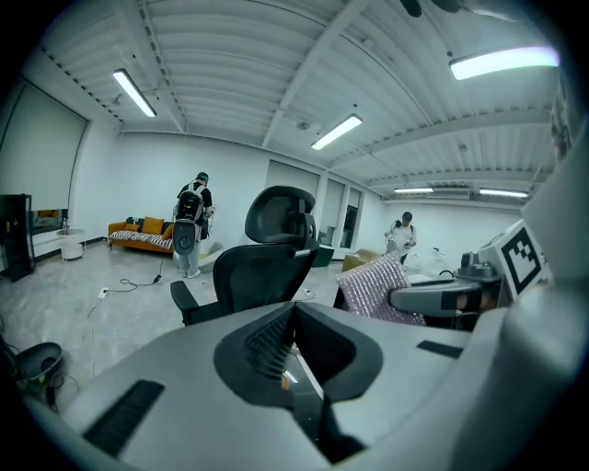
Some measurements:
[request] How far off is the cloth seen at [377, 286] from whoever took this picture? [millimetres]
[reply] Approximately 153 millimetres.
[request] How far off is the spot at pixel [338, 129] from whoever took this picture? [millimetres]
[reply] Approximately 1725 millimetres.
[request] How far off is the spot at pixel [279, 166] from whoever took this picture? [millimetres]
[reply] Approximately 3457 millimetres.
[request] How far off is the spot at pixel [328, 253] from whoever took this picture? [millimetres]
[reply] Approximately 3667 millimetres.
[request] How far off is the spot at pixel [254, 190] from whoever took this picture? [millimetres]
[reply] Approximately 3263 millimetres.
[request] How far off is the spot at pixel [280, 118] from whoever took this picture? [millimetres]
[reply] Approximately 1903 millimetres.
